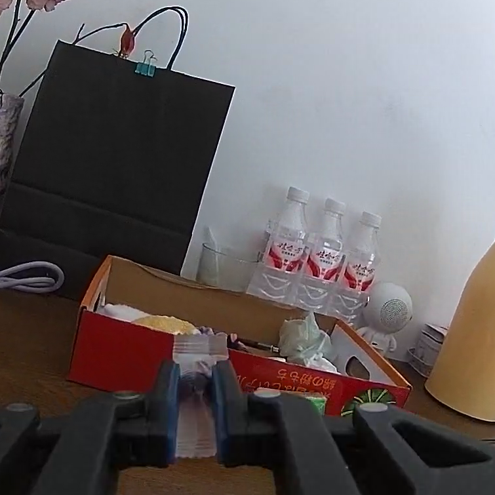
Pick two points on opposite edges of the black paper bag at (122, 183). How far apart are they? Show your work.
True size ≈ 24.9 cm
Edge pixels: (18, 153), (198, 205)
Size in the image = sqrt((198 - 18)^2 + (205 - 153)^2) = 187 px
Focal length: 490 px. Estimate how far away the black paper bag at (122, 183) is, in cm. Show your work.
Distance from the camera = focal length * true size / size in the image = 490 * 24.9 / 187 = 65.2 cm
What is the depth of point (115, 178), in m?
0.62
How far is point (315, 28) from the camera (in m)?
0.70
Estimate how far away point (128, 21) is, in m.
0.68
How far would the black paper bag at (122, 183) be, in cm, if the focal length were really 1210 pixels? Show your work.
Distance from the camera = focal length * true size / size in the image = 1210 * 24.9 / 187 = 161.1 cm
